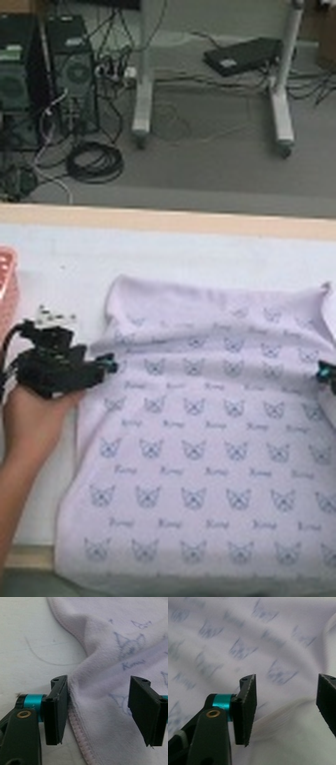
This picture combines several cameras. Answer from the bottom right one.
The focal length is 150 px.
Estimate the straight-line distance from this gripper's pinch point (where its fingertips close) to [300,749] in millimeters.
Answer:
55

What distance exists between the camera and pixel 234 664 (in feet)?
0.56

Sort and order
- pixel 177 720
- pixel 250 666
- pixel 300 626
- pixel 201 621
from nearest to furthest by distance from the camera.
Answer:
pixel 177 720, pixel 250 666, pixel 300 626, pixel 201 621

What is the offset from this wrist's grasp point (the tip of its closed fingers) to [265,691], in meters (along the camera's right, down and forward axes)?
(-0.009, 0.004, 0.041)

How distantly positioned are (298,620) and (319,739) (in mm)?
149

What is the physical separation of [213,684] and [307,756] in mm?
110

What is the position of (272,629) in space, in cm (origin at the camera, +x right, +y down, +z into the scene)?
(2.7, -6.6, 19.2)

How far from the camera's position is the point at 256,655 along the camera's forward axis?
174 millimetres

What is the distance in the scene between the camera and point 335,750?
0.12 m

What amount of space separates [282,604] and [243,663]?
0.377 feet

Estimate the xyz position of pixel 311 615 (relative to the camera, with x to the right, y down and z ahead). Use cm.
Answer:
(8.2, -8.9, 19.8)

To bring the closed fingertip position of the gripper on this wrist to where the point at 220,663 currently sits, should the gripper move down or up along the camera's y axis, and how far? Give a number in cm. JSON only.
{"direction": "up", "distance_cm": 2.6}

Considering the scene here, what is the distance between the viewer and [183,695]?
16.0 cm

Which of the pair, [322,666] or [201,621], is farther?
[201,621]

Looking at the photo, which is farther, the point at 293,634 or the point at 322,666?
the point at 293,634

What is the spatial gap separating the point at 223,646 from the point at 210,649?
0.051 feet

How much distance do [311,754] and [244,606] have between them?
20.3 centimetres

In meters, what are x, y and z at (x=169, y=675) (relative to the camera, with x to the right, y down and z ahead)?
(-0.086, -0.006, 0.173)

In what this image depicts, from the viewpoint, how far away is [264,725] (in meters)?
0.14

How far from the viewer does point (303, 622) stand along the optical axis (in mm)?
193

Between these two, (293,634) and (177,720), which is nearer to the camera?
(177,720)

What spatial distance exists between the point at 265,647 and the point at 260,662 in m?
0.02

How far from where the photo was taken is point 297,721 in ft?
0.44

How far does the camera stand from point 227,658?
17.7 cm

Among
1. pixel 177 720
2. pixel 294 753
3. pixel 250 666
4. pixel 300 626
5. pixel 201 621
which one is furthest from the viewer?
pixel 201 621

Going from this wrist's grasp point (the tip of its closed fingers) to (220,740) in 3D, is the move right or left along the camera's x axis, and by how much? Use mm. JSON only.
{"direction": "left", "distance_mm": 34}

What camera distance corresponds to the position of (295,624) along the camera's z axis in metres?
0.19
